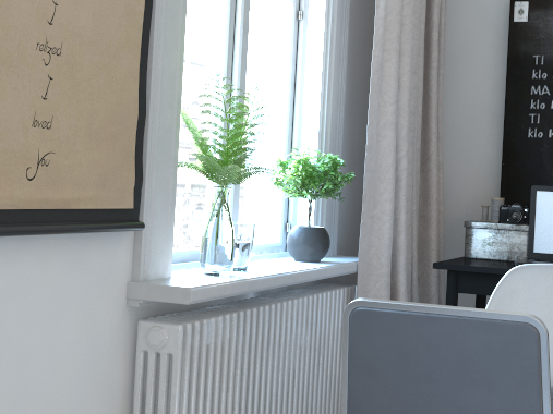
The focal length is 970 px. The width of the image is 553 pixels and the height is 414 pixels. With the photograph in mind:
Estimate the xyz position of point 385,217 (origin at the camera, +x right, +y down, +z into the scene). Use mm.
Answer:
(412, 39, 3636)

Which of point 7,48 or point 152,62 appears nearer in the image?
point 7,48

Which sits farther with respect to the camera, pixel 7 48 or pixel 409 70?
pixel 409 70

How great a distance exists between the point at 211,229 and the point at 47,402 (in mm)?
717

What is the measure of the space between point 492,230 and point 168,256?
1703mm

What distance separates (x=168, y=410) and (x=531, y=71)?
7.81ft

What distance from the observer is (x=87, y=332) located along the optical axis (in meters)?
2.39

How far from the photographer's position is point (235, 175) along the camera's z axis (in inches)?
110

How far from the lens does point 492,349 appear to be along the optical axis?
1.89 meters

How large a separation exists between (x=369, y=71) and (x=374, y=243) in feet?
2.87

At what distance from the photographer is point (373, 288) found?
3.65m

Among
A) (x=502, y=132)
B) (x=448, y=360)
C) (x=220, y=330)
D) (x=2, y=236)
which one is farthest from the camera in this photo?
(x=502, y=132)

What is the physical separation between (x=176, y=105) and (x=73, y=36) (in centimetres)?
50

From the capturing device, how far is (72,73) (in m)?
2.20

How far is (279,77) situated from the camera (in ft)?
11.8

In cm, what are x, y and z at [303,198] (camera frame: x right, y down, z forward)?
(10, -3, 367)

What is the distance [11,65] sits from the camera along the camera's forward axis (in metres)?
2.02

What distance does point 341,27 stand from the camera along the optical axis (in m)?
3.75

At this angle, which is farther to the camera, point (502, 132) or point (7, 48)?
point (502, 132)

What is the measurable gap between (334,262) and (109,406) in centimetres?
122

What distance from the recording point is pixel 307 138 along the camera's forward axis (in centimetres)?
367

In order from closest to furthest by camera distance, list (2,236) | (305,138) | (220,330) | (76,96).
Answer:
(2,236), (76,96), (220,330), (305,138)

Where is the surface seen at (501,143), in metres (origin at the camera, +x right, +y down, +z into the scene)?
(1.00, -0.28, 4.25)
